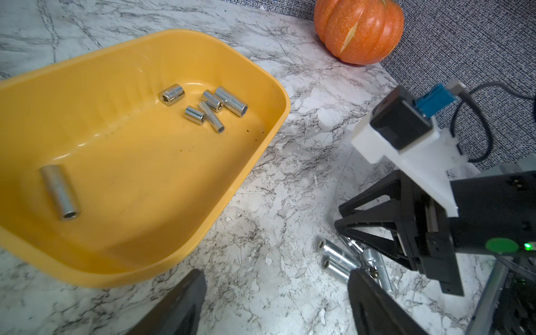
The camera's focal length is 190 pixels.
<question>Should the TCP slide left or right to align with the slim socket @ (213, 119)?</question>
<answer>Left.</answer>
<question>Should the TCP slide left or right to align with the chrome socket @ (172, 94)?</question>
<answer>Left.</answer>
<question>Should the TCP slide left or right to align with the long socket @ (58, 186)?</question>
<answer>Left.</answer>
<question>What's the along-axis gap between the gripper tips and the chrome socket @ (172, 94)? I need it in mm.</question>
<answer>171 mm more.</answer>
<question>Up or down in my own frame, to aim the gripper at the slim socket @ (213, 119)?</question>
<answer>To aim directly at the slim socket @ (213, 119), the end effector must shift, in its own frame, up.</answer>
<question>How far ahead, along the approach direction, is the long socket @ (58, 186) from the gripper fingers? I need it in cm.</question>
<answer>The long socket @ (58, 186): 6.0 cm.</answer>
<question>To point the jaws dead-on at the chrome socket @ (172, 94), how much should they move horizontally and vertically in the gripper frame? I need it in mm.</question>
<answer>It's 119 mm to the left and 62 mm up in the gripper's frame.</answer>
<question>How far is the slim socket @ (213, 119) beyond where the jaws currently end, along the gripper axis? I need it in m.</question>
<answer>Estimated 0.165 m.</answer>
